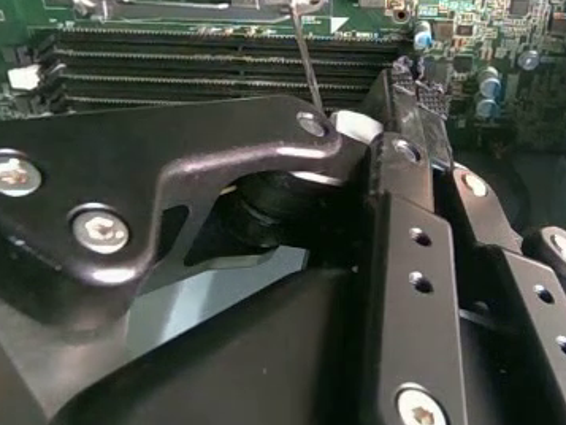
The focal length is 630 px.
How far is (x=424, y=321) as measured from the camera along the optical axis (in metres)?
0.076

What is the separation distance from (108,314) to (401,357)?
33 mm

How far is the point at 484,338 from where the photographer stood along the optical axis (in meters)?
0.089

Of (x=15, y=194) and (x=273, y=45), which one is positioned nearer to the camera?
(x=15, y=194)

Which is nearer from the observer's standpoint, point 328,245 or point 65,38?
point 328,245

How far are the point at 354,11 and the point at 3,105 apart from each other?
150 millimetres

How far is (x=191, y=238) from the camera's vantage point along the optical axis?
10.2 centimetres

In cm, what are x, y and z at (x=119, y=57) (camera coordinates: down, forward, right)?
(-6.0, 24.5, -6.3)

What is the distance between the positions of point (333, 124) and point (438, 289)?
0.146ft

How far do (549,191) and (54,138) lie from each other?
18.7 cm

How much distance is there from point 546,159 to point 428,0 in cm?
8.2

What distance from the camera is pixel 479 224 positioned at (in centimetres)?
10.9

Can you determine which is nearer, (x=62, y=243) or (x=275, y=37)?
(x=62, y=243)

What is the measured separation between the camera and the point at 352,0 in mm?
221

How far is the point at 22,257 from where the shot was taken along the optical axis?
70 mm

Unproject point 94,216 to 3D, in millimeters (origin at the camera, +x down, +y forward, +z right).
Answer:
(0, 76, -22)

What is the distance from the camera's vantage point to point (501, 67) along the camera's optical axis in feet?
0.752

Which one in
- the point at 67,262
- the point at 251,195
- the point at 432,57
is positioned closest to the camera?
the point at 67,262

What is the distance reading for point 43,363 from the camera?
0.072 metres

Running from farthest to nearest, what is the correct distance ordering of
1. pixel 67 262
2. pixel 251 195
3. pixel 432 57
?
1. pixel 432 57
2. pixel 251 195
3. pixel 67 262

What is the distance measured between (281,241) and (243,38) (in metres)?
0.142

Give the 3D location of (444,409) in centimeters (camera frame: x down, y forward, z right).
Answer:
(2.0, 6.6, 1.7)

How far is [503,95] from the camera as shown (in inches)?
9.30
